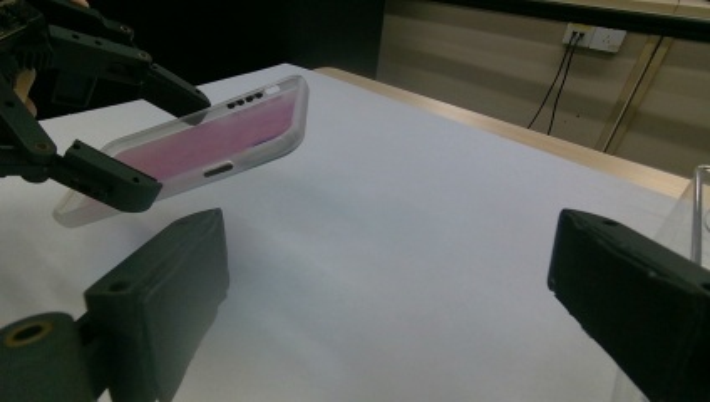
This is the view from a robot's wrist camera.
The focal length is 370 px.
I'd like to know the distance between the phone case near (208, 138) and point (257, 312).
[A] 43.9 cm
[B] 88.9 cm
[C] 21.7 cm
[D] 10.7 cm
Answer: D
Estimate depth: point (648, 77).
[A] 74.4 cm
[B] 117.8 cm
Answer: B
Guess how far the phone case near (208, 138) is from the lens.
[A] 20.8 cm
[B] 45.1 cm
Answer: A
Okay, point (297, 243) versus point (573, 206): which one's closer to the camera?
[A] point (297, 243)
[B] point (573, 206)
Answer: A
